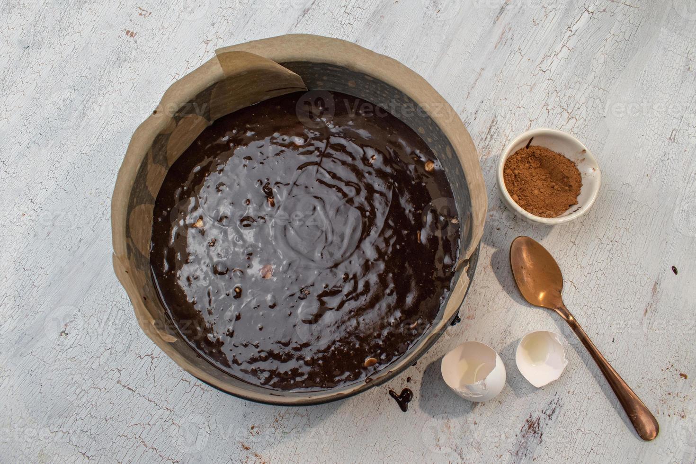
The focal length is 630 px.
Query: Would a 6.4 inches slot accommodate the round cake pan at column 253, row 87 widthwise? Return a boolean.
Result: False
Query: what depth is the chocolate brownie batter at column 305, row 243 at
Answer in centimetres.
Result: 38.2 centimetres
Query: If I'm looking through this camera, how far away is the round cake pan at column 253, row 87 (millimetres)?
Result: 384 millimetres
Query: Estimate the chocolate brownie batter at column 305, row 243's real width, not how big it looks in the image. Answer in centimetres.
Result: 18.8 centimetres
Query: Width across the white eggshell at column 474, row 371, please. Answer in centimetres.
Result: 4.4 centimetres
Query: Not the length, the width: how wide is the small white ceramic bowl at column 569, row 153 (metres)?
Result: 0.069 metres
